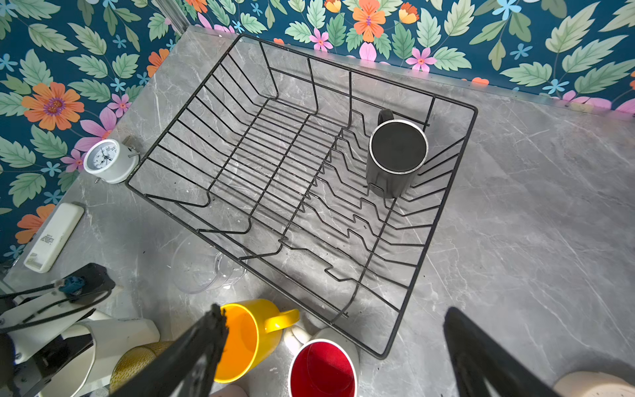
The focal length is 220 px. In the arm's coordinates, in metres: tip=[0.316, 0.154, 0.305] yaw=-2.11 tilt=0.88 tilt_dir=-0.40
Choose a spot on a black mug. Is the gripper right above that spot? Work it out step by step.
Black mug: at (398, 144)
Where the gripper would land: (358, 298)
Error right in the picture ≈ 0.067 m
Error up in the picture ≈ 0.182 m
Picture right, in the arm's axes = (cos(yaw), sin(yaw)) = (cos(-2.11), sin(-2.11)) = (-0.513, -0.858)
Picture up, in the arm's axes = (-sin(yaw), cos(yaw)) = (0.858, -0.513)
Move = error right × picture right + error up × picture up = 0.067 × (-0.513, -0.858) + 0.182 × (0.858, -0.513) = (0.122, -0.151) m
Goal = tip + move = (0.316, 0.154) + (0.122, -0.151) = (0.438, 0.003) m
Length of the move = √(0.122² + (-0.151)²) = 0.194 m
Lined up (within 0.02 m)? 0.194 ≥ 0.02, so no
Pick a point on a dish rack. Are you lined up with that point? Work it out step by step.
Dish rack: at (252, 168)
Where the gripper would land: (358, 298)
Error right in the picture ≈ -0.206 m
Error up in the picture ≈ 0.227 m
Picture right, in the arm's axes = (cos(yaw), sin(yaw)) = (cos(-2.11), sin(-2.11)) = (-0.513, -0.858)
Picture up, in the arm's axes = (-sin(yaw), cos(yaw)) = (0.858, -0.513)
Move = error right × picture right + error up × picture up = -0.206 × (-0.513, -0.858) + 0.227 × (0.858, -0.513) = (0.300, 0.060) m
Goal = tip + move = (0.316, 0.154) + (0.300, 0.060) = (0.616, 0.214) m
Length of the move = √(0.300² + 0.060²) = 0.306 m
Lined up (within 0.02 m)? 0.306 ≥ 0.02, so no
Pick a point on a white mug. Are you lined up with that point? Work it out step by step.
White mug: at (325, 363)
Where the gripper would land: (358, 298)
Error right in the picture ≈ -0.051 m
Error up in the picture ≈ -0.080 m
Picture right, in the arm's axes = (cos(yaw), sin(yaw)) = (cos(-2.11), sin(-2.11)) = (-0.513, -0.858)
Picture up, in the arm's axes = (-sin(yaw), cos(yaw)) = (0.858, -0.513)
Move = error right × picture right + error up × picture up = -0.051 × (-0.513, -0.858) + (-0.080) × (0.858, -0.513) = (-0.042, 0.085) m
Goal = tip + move = (0.316, 0.154) + (-0.042, 0.085) = (0.274, 0.239) m
Length of the move = √((-0.042)² + 0.085²) = 0.095 m
Lined up (within 0.02 m)? 0.095 ≥ 0.02, so no
